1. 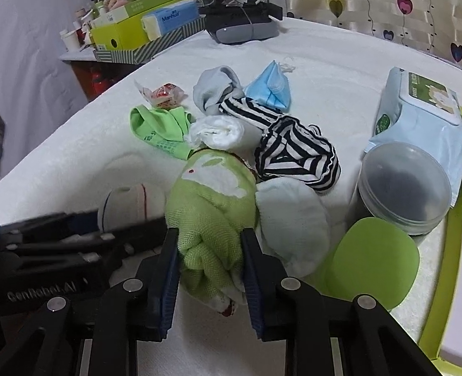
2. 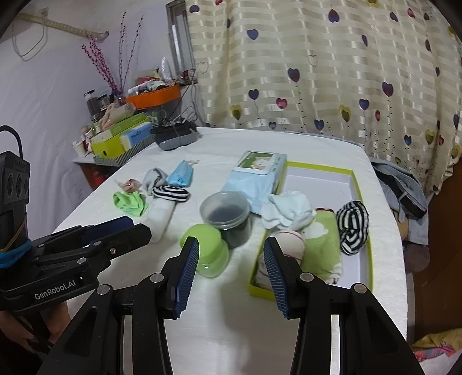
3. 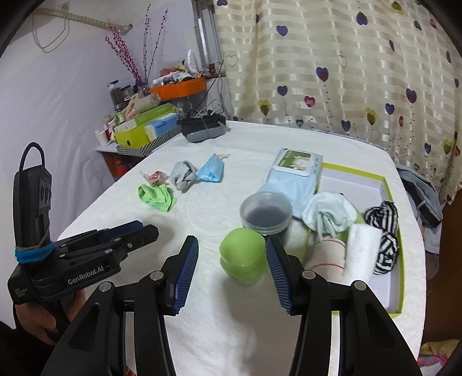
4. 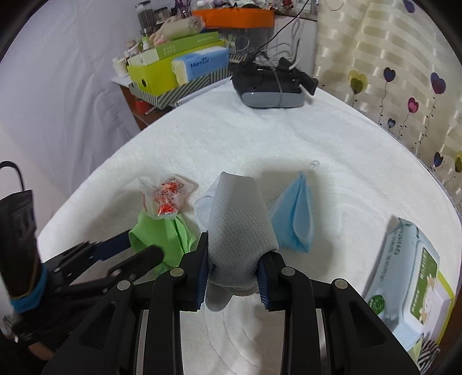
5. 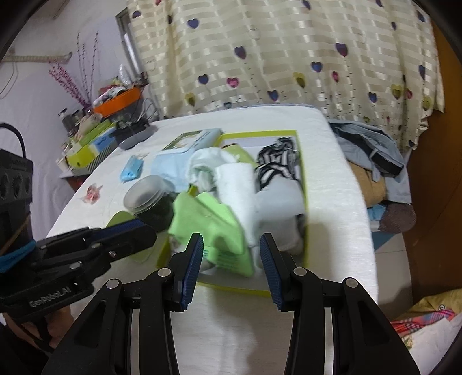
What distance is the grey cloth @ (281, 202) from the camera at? 17.1 centimetres
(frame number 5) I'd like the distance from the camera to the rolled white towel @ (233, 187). 20.5 centimetres
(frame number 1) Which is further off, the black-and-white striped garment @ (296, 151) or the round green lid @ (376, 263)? The black-and-white striped garment
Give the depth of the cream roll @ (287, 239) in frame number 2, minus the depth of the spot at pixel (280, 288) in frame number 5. 14.3 centimetres
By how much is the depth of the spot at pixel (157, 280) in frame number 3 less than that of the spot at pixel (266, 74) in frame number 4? 19.3 centimetres
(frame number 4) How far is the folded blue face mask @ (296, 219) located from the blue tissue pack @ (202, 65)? 39.8 centimetres
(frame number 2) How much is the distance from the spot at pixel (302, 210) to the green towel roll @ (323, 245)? 5.6 centimetres
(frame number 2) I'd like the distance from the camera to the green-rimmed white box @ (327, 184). 35.5 centimetres
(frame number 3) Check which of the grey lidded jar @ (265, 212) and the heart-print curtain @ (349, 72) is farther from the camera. The heart-print curtain
